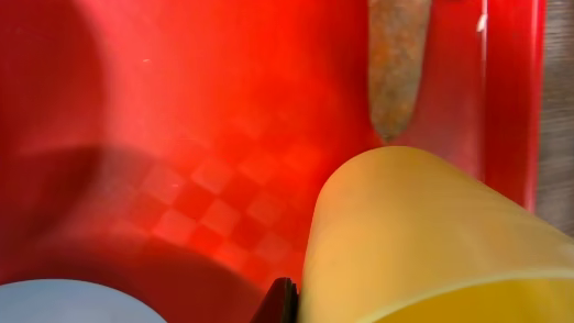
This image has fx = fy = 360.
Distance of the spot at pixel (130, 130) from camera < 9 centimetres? No
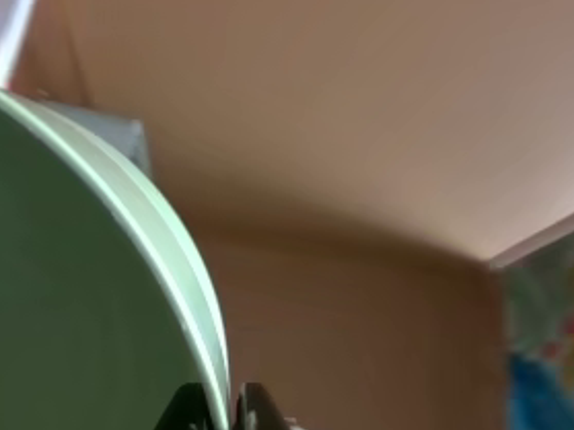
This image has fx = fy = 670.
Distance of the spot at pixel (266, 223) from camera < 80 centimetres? No
